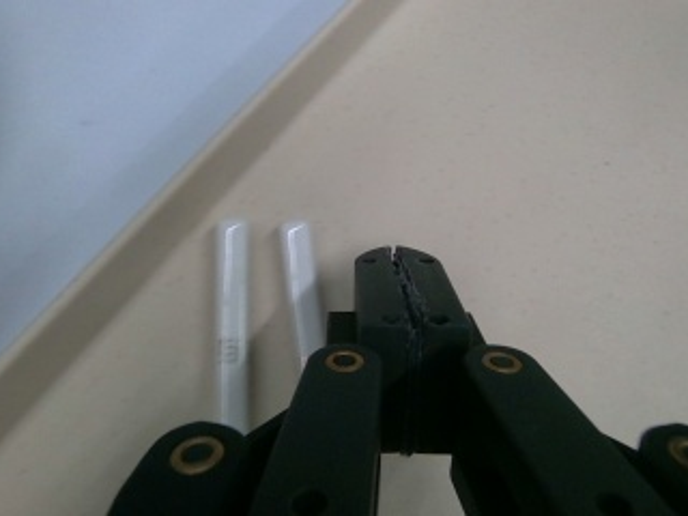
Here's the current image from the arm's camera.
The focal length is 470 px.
For this image, determine the depth of the surface at (7, 125).
=> About 0.129m from the camera.
What is the true 3D distance from the surface at (568, 304) to the tray at (594, 216)?
=> I'd say 0.029m.
Give me the range from the camera to the tray at (594, 216).
=> Around 0.133m.
